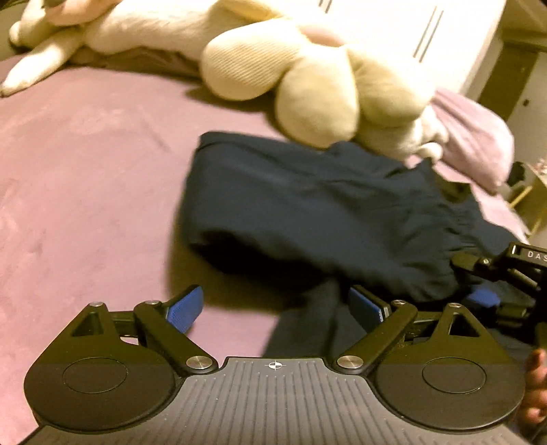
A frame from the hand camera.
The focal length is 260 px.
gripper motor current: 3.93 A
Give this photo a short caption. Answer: Dark garment on a pink bed
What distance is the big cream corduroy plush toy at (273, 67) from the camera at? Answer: 15.3 inches
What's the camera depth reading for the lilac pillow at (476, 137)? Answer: 22.4 inches
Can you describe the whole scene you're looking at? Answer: A dark, bunched-up piece of clothing lies on a bed with a soft pinkish cover. Pale, cream-coloured plush shapes rest along the far side, with a pink pillow towards the right. Black gripper parts with blue areas show in the foreground and at the right.
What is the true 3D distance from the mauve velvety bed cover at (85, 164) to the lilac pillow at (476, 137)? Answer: 36.3 inches
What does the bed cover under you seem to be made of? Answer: Soft, velvety fabric
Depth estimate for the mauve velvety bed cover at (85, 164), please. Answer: 9.4 inches
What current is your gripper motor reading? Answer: My gripper motor current reads 3.93 A.
